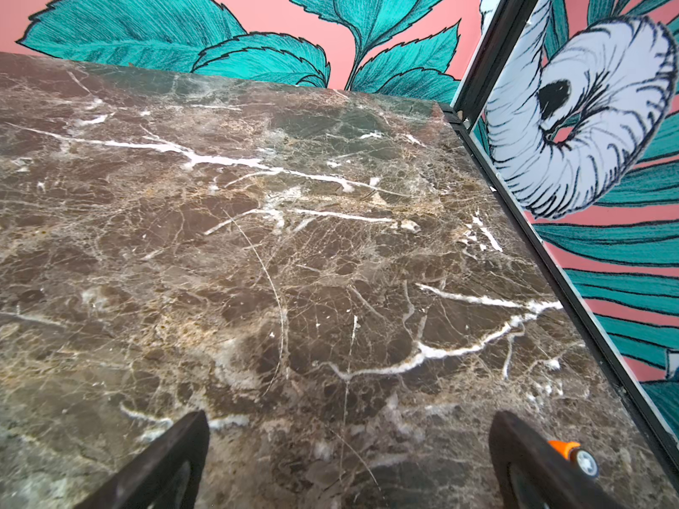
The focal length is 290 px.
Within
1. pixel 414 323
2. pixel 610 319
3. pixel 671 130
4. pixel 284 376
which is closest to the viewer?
pixel 284 376

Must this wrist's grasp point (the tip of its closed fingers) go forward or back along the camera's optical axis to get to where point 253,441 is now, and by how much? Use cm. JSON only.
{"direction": "forward", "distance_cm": 4.5}

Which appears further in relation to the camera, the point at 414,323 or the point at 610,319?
the point at 610,319

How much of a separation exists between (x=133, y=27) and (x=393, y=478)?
46.7cm

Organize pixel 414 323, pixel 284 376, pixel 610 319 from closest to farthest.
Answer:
1. pixel 284 376
2. pixel 414 323
3. pixel 610 319

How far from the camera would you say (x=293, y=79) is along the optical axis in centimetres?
39.1

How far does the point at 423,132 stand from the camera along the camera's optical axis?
337 mm

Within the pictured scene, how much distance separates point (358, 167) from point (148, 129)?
0.628ft

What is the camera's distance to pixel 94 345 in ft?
0.502

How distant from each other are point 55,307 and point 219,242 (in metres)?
0.091

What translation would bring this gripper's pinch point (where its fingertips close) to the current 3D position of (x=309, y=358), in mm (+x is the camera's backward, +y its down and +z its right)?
(-72, 3, -19)

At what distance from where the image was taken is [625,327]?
24.5 centimetres

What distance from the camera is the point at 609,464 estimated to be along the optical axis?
153mm

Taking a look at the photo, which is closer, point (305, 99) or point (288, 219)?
point (288, 219)

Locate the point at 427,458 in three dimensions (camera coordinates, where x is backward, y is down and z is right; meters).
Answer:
(-0.143, 0.099, 0.045)

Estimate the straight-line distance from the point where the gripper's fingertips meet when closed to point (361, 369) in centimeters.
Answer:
7.4

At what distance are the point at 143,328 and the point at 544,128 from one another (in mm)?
420

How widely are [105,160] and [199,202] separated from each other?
8.6 centimetres

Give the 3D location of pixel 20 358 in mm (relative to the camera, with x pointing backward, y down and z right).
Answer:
(-145, 49, -159)

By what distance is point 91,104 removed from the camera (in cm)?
27.1

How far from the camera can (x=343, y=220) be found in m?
0.234

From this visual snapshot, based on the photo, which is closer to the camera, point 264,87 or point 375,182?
point 375,182

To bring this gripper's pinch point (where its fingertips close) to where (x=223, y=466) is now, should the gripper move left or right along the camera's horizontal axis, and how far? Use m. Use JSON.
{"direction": "left", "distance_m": 0.055}

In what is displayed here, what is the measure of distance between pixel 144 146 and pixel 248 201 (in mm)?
106

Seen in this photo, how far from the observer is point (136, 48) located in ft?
1.130

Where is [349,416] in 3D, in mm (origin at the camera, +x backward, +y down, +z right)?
(-150, 81, 6)

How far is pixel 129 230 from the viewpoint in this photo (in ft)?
0.648
